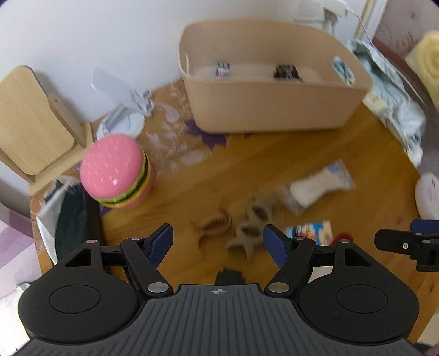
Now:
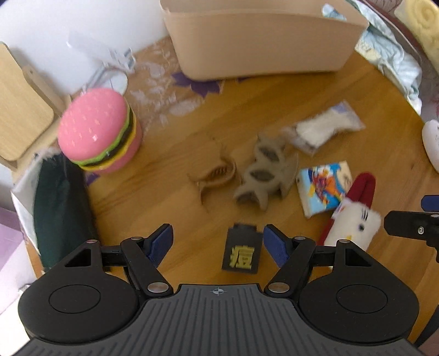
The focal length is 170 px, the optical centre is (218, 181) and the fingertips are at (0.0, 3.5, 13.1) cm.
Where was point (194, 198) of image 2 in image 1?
[193, 241]
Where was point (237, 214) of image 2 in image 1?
[227, 261]
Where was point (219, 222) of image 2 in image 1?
[212, 266]
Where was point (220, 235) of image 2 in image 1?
[211, 276]
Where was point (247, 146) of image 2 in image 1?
[243, 202]
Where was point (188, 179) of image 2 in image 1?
[190, 224]
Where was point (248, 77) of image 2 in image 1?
[254, 133]
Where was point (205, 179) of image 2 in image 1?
[204, 228]
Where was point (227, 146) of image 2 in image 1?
[226, 198]
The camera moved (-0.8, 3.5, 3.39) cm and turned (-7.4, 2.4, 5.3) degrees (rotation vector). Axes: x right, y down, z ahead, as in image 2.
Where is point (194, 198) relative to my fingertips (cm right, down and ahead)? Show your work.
In image 1: (193, 241)
Lens distortion: too large to triangulate
Depth by eye ≈ 17.1 cm
Right of the camera = (x - centre x) × depth / focal length = (194 - 218) × 17.1 / 170 = -2.4 cm
Down from the camera = (y - centre y) × depth / focal length = (198 - 181) × 17.1 / 170 = 1.7 cm
Offset = (right, down, depth) - fingertips = (-2.4, 1.7, 17.1) - (0.0, 3.5, 13.1) = (-2.4, -1.8, 4.0) cm
Is that point where the fingertips would close? no
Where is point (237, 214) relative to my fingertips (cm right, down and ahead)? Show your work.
In image 1: (227, 261)
Lens distortion: too large to triangulate
Depth by eye ≈ 15.8 cm
Right of the camera = (x - centre x) × depth / focal length = (237 - 218) × 15.8 / 170 = 1.8 cm
Down from the camera = (y - centre y) × depth / focal length = (214 - 181) × 15.8 / 170 = 3.1 cm
Offset = (right, down, depth) - fingertips = (1.8, 3.1, 15.8) - (0.0, 3.5, 13.1) = (1.8, -0.4, 2.7) cm
Is that point where the fingertips would close? no
